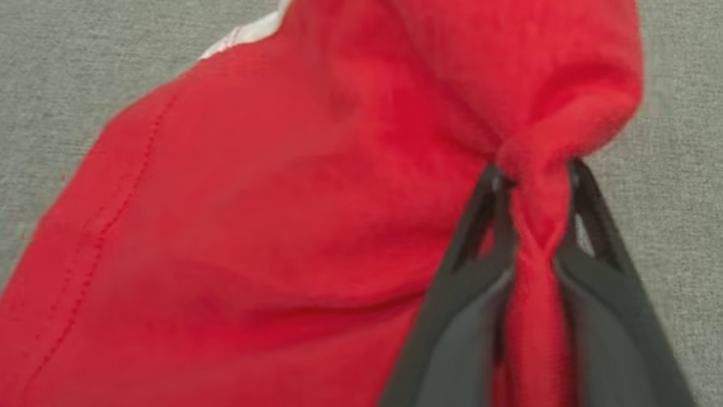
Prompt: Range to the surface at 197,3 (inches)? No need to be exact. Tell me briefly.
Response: About 11 inches.

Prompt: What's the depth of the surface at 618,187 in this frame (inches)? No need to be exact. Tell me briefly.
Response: Around 8 inches.

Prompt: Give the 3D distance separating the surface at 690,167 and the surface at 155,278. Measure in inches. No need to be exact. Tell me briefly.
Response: 7 inches

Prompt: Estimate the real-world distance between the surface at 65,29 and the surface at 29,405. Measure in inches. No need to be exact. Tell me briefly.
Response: About 6 inches.

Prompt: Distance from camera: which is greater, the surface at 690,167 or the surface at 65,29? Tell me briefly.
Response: My answer is the surface at 65,29.

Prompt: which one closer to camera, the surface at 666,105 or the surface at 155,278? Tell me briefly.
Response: The surface at 155,278, it seems.

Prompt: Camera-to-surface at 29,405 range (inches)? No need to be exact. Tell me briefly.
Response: Close to 7 inches.

